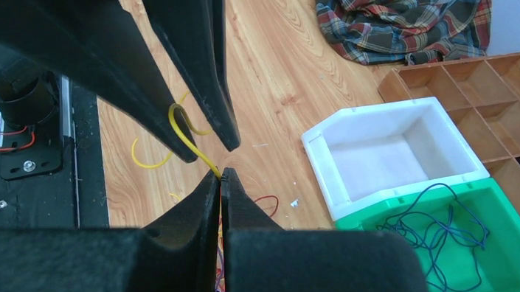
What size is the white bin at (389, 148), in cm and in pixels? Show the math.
Actual size ≈ 18.7 cm
Opposite edges: (314, 171), (458, 131)
Size in the image = √((458 − 314)² + (171 − 131)²) = 149 px
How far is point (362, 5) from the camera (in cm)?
58.4
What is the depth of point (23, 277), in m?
0.030
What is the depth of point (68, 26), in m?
0.081
